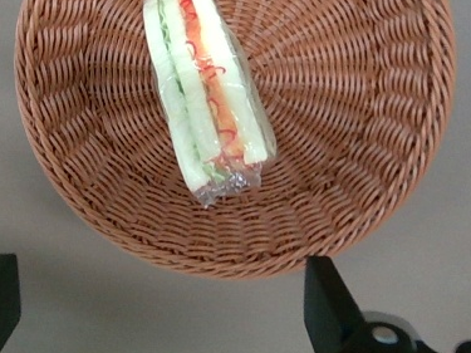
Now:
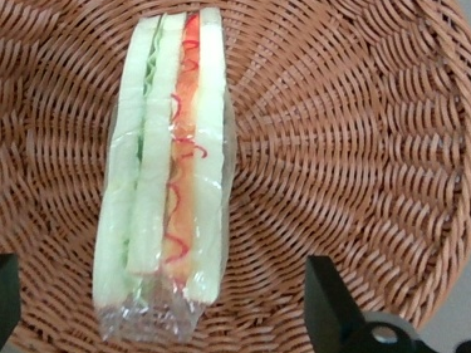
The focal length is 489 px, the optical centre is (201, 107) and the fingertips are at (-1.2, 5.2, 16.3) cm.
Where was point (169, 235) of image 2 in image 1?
[220, 130]
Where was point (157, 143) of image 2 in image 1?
[189, 77]
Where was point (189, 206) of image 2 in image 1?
[225, 106]
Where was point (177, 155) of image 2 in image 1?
[206, 78]
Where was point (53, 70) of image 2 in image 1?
[100, 67]
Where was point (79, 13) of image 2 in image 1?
[100, 17]
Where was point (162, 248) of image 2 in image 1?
[218, 138]
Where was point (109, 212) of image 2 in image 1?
[176, 132]
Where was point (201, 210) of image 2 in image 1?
[234, 104]
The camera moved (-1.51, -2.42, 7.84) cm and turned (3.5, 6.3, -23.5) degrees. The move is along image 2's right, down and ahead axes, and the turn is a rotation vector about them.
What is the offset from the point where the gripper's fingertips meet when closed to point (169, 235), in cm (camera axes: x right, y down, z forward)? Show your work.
Same point in image 1: (220, 130)
Lens distortion: small
Corrected for the turn = (220, 130) rotated by (-3.5, -6.3, 23.5) degrees = (151, 154)
Disparity in y = 154 - 235 = -81 px
Pixels from centre = 154 - 107 = 47 px
Depth = (focal length * move down - pixels from centre * move ahead) / disparity = (489 * (-2.42) - 47 * 7.84) / (-81) = (-1183.38 - 368.48) / (-81) = -1551.86 / (-81) = 19.2 cm
Right of the camera = (x - centre x) * depth / focal length = (169 - 201) * 19.2 / 489 = -1.3 cm
Down from the camera = (y - centre y) * depth / focal length = (235 - 107) * 19.2 / 489 = 5.0 cm
Offset = (right, down, depth) - fingertips = (-1.3, 5.0, 19.2) - (-1.2, 5.2, 16.3) = (-0.1, -0.2, 2.9) cm
Between the fingers? no
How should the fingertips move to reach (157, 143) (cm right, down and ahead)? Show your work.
Same point in image 1: (189, 77)
Lens distortion: small
Corrected for the turn = (189, 77) rotated by (-3.5, -6.3, 23.5) degrees = (143, 93)
Disparity in y = 93 - 143 = -50 px
Pixels from centre = 93 - 107 = -14 px
Depth = (focal length * move down - pixels from centre * move ahead) / disparity = (489 * (-2.42) - (-14) * 7.84) / (-50) = (-1183.38 - (-109.76)) / (-50) = -1073.62 / (-50) = 21.5 cm
Right of the camera = (x - centre x) * depth / focal length = (157 - 201) * 21.5 / 489 = -1.9 cm
Down from the camera = (y - centre y) * depth / focal length = (143 - 107) * 21.5 / 489 = 1.6 cm
Offset = (right, down, depth) - fingertips = (-1.9, 1.6, 21.5) - (-1.2, 5.2, 16.3) = (-0.7, -3.6, 5.2) cm
Between the fingers? no
